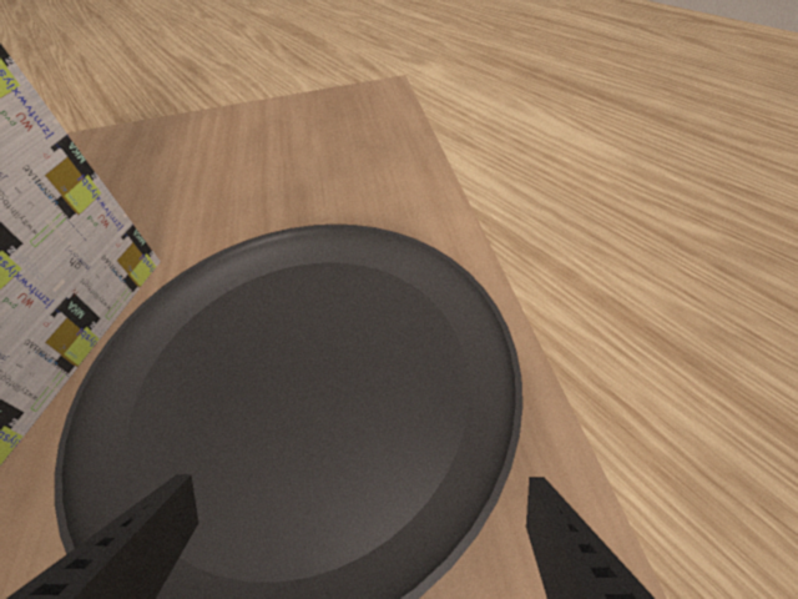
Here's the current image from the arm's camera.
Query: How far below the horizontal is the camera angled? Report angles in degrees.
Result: 50 degrees
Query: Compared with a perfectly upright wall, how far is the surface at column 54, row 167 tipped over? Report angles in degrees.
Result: 0 degrees
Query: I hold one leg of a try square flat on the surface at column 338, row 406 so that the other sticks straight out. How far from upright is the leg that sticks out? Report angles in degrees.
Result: 0 degrees
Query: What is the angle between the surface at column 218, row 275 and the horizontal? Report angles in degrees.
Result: 27 degrees
